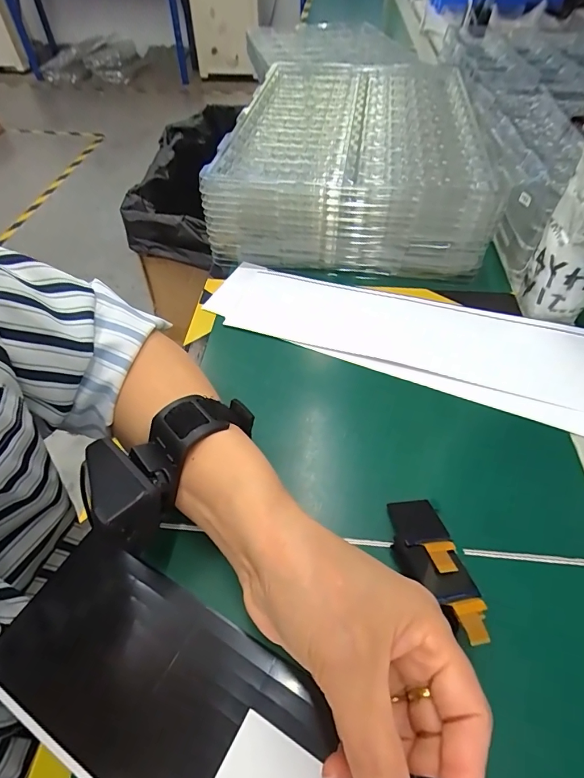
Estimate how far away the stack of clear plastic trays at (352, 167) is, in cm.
50.0
